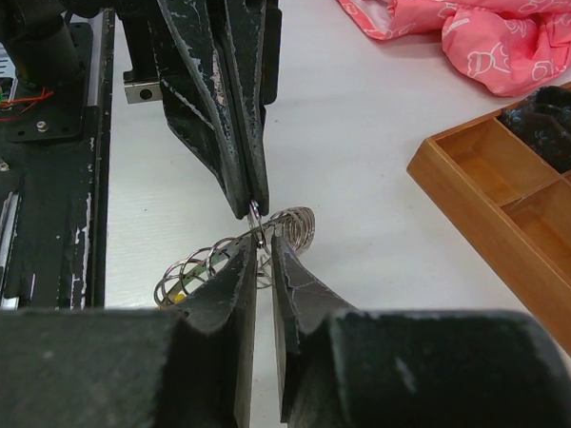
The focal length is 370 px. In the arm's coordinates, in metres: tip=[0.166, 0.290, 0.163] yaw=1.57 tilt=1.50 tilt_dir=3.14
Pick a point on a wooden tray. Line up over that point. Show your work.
Wooden tray: pixel (494, 187)
Where the gripper would land: (246, 341)
Error right in the image ~ 0.247 m
Error up in the image ~ 0.155 m
Image right, in the arm's axes = (cos(yaw), sin(yaw)) = (cos(1.57), sin(1.57)) = (0.001, 1.000)
Image up, in the arm's axes = (-sin(yaw), cos(yaw)) = (-1.000, 0.001)
Move = error right * image right + error up * image up = 0.247 * (0.001, 1.000) + 0.155 * (-1.000, 0.001) = (-0.155, 0.247) m
Target = tip + move = (0.166, 0.290) + (-0.155, 0.247) = (0.011, 0.537) m
Length of the move = sqrt((-0.155)**2 + 0.247**2) = 0.292 m
Lined up before the move (within 0.02 m)? 0.292 >= 0.02, so no
